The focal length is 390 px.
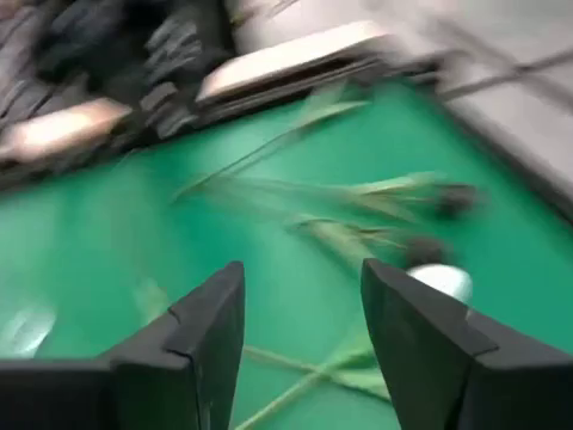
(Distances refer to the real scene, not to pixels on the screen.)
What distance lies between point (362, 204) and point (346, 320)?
0.433ft

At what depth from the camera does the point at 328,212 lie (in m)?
0.42

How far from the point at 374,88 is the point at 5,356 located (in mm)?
539

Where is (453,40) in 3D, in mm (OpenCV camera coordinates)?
(922, -974, 2207)

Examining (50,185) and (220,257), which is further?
(50,185)

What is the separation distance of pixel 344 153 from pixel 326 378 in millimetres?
268

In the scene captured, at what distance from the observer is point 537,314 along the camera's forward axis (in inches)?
12.29

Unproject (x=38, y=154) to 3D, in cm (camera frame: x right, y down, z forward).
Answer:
(-36.4, -8.9, 54.4)

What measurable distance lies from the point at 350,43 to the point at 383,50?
0.06 meters

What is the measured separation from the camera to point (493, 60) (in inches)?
78.94

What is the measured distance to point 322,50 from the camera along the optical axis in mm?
621

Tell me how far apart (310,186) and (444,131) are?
17.2 cm

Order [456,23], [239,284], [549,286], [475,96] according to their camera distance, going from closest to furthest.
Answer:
[239,284]
[549,286]
[475,96]
[456,23]

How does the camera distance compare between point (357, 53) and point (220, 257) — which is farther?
point (357, 53)

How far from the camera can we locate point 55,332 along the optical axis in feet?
1.20

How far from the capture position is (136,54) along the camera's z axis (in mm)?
358

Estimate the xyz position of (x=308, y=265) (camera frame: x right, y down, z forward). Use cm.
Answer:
(2.0, 4.9, 37.6)

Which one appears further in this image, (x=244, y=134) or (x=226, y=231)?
(x=244, y=134)

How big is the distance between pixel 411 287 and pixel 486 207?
1.139 feet

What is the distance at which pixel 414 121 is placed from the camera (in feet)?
1.61

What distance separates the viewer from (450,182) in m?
0.42

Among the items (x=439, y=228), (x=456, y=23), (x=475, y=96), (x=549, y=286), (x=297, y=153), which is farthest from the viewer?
(x=456, y=23)

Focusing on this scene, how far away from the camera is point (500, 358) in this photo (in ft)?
0.19
